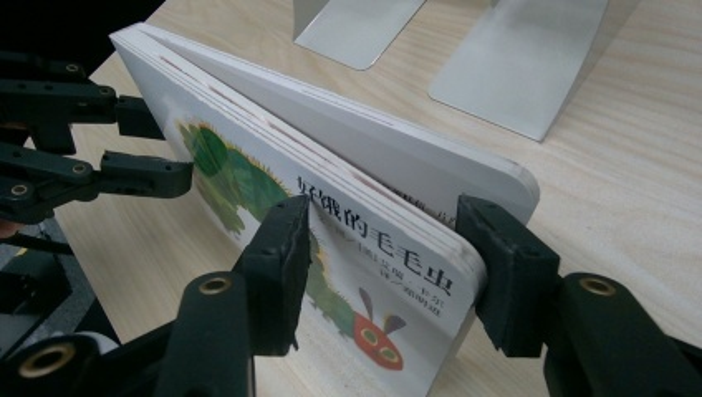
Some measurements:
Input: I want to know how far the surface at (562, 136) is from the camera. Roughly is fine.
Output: About 0.21m
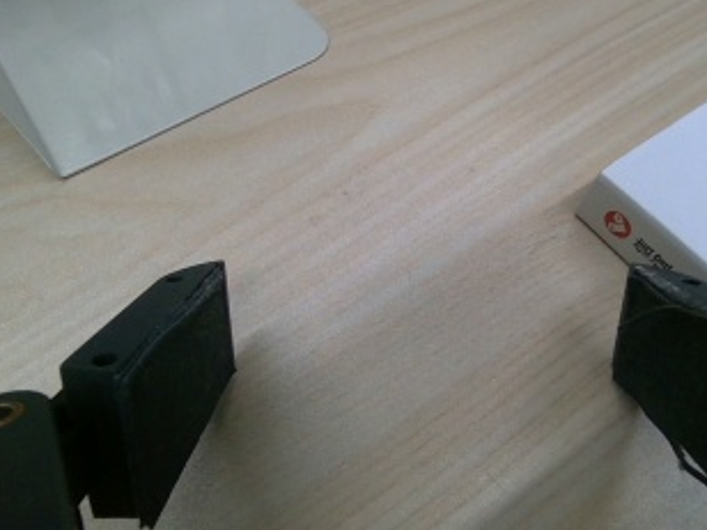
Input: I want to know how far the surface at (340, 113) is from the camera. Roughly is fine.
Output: About 0.14m
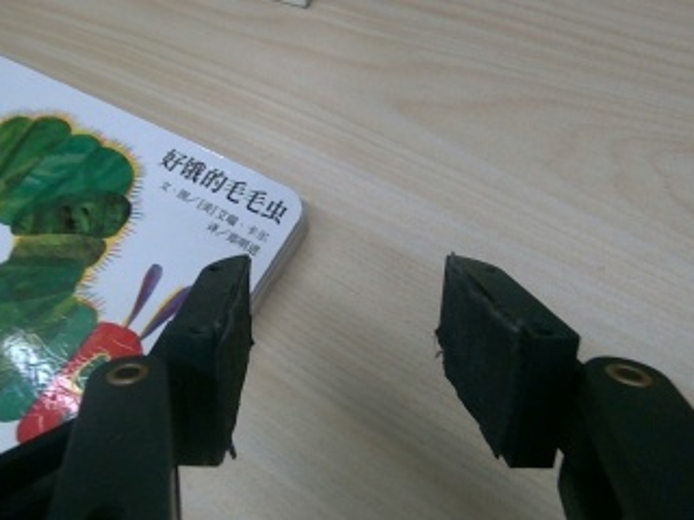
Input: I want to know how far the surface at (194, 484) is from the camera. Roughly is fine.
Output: About 0.13m
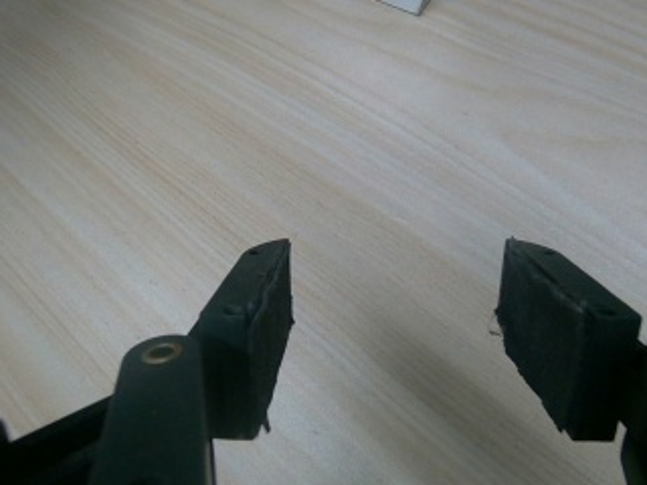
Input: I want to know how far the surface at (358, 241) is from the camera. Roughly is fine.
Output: About 0.16m
